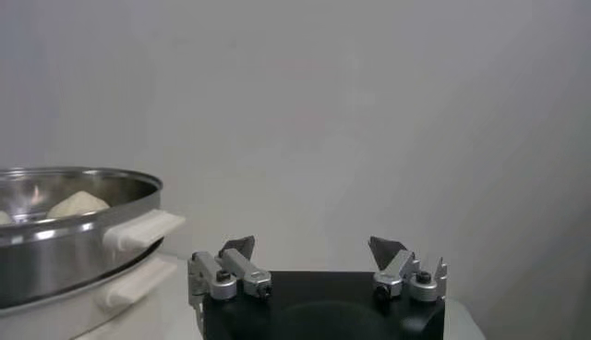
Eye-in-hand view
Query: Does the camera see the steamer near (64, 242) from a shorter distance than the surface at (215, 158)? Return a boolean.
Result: true
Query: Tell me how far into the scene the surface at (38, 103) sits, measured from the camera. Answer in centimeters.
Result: It's roughly 69.7 centimeters from the lens.
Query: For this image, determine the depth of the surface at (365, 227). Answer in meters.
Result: Roughly 0.597 meters from the viewpoint.
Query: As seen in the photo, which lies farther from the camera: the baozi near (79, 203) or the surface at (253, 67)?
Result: It would be the surface at (253, 67).
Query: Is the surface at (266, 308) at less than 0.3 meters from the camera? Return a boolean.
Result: true
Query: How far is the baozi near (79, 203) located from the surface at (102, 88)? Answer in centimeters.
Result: Roughly 35.8 centimeters.
